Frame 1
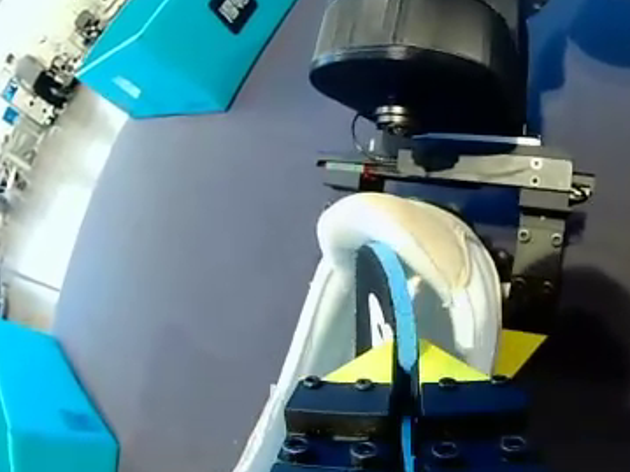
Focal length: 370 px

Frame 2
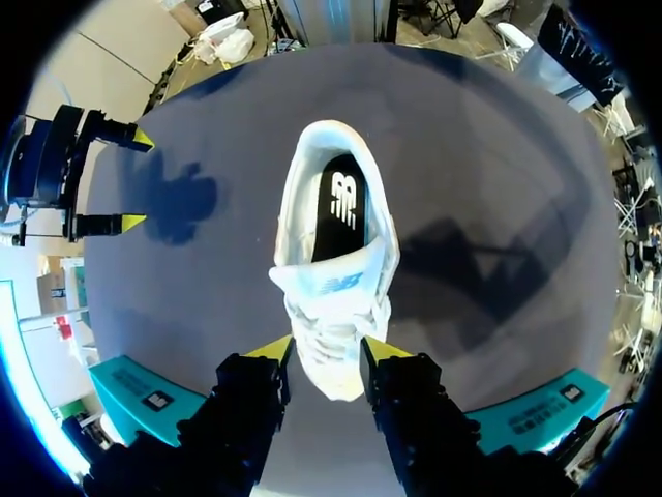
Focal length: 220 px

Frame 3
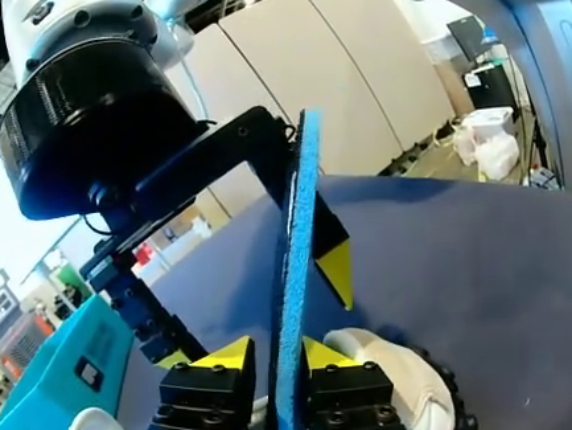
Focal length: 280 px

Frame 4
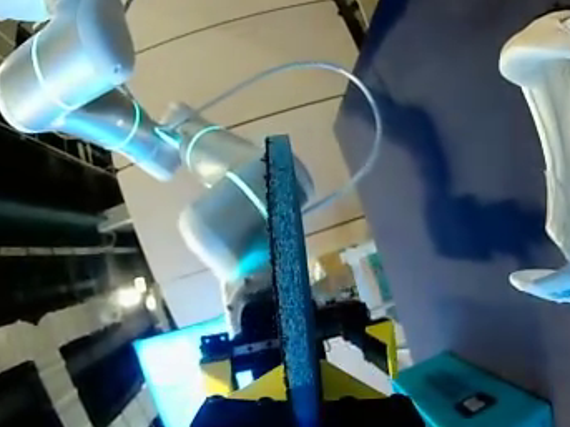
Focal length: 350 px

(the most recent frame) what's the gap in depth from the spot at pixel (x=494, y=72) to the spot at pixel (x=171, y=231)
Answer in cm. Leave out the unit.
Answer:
188
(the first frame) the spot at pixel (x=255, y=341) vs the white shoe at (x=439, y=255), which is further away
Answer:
spot at pixel (x=255, y=341)
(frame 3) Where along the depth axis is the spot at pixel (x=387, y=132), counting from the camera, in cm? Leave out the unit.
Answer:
233
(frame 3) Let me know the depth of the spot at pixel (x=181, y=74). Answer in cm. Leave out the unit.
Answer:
182
